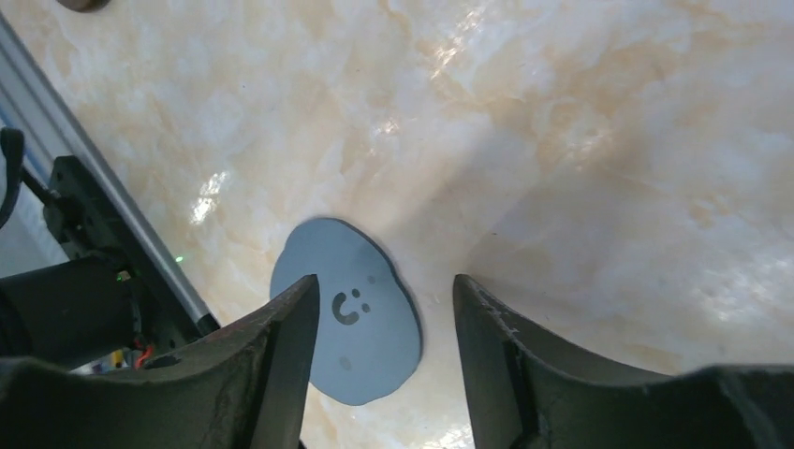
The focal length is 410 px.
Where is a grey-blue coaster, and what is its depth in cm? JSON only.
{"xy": [368, 350], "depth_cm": 18.1}
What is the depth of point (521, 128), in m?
0.127
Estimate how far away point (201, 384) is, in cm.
6.0
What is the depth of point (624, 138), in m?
0.114
